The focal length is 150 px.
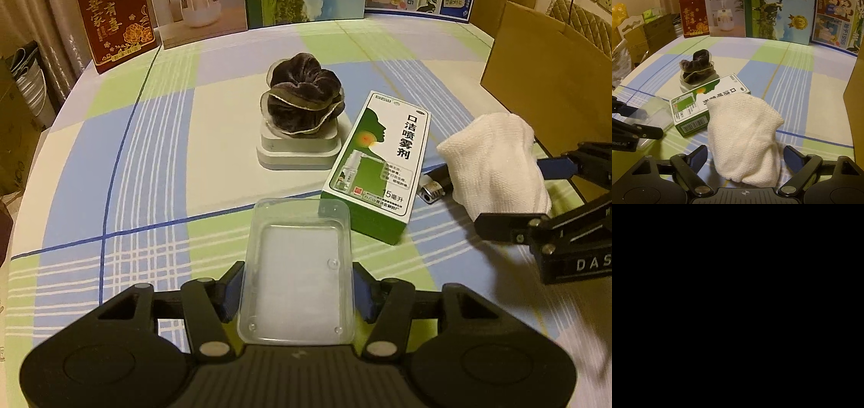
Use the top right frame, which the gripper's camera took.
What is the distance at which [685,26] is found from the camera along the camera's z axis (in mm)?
472

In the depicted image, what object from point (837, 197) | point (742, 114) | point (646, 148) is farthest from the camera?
point (646, 148)

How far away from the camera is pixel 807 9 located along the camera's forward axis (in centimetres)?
31.4

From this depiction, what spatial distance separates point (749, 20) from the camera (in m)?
0.399

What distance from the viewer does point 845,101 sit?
0.209m

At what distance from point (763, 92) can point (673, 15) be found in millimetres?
1410

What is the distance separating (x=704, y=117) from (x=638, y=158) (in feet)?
0.400

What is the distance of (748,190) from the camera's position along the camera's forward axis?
0.180 ft

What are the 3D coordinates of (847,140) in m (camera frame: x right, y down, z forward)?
(0.156, 0.052, 0.162)

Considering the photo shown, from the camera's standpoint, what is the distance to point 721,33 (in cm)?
45.7

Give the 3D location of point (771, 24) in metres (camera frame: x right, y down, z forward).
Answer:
(0.097, -0.233, 0.387)

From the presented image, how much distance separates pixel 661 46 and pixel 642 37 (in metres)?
0.214

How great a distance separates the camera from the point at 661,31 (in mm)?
979

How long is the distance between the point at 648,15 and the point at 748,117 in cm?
144.8

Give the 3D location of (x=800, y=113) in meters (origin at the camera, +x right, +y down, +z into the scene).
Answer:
(0.093, 0.017, 0.206)

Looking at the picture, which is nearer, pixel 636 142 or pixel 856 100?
pixel 636 142

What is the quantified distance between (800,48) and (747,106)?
34.1 centimetres

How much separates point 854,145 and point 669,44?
606mm

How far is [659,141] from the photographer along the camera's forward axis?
0.190m

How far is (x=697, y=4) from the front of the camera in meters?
0.414

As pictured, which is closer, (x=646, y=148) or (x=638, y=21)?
(x=646, y=148)

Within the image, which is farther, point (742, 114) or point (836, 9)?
point (836, 9)

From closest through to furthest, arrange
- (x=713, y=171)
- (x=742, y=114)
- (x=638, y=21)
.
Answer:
(x=742, y=114) < (x=713, y=171) < (x=638, y=21)
